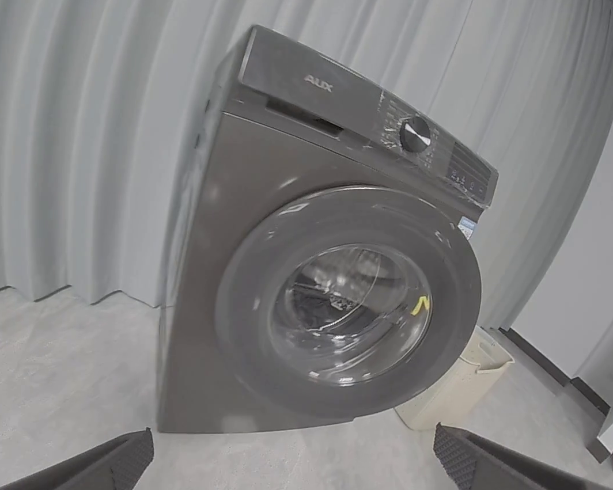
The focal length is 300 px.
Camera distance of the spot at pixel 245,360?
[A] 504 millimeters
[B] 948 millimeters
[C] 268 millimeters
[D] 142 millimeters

[A]

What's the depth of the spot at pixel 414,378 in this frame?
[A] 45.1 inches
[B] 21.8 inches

[B]

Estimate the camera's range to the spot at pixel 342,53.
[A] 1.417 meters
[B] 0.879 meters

[B]

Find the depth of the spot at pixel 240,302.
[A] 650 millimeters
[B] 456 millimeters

[B]

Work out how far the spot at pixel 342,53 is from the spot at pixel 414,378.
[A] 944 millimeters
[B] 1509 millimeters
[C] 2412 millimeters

[A]

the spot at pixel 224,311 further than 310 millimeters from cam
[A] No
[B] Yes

[B]

